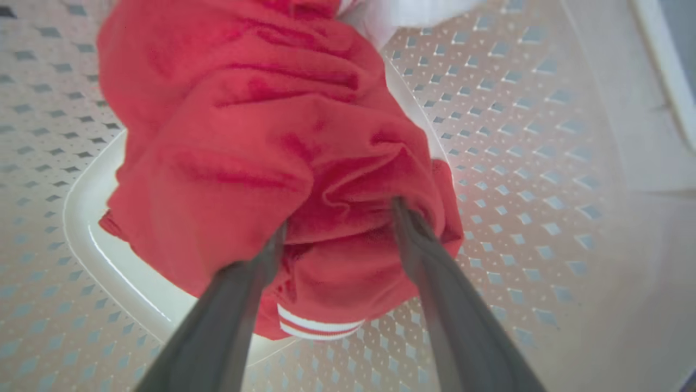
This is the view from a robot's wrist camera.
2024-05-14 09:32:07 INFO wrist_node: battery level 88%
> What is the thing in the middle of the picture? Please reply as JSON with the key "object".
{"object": "crumpled red cloth"}
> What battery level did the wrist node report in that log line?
The wrist node reported a battery level of 88%.
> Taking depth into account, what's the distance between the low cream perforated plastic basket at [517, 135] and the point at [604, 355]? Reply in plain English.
About 104 millimeters apart.
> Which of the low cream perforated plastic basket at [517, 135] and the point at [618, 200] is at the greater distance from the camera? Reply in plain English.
The farther one is the low cream perforated plastic basket at [517, 135].
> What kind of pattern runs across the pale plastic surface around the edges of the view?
Rows of small diamond-shaped holes
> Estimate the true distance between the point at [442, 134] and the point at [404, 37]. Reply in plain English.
They're about 72 millimeters apart.
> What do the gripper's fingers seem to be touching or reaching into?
The red fabric
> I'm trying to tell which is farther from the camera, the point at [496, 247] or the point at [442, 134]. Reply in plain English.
The point at [442, 134].
